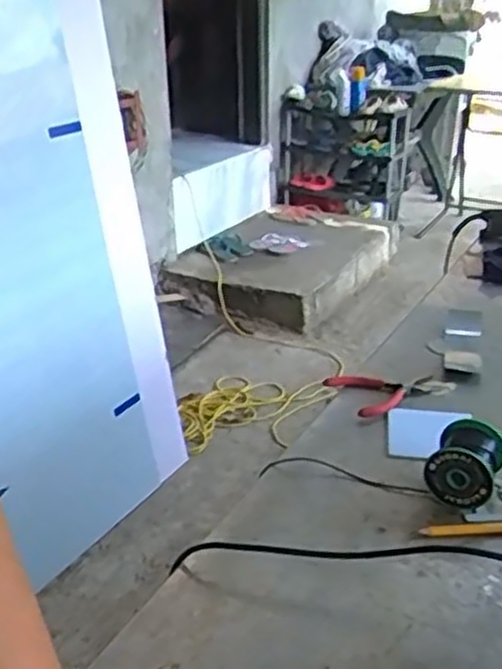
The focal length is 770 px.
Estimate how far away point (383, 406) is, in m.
1.00
